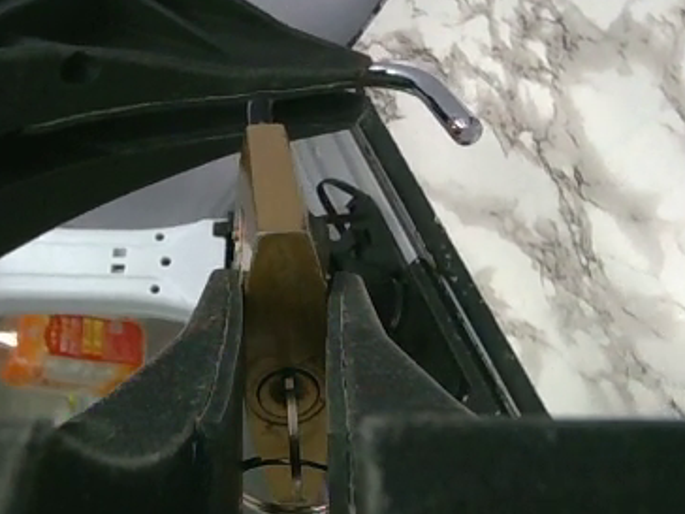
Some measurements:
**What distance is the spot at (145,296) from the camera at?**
446 mm

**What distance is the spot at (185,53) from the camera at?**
195 mm

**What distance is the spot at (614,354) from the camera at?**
423 mm

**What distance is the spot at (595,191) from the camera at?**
449 mm

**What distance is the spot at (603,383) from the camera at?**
425 mm

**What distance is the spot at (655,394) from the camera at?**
400 mm

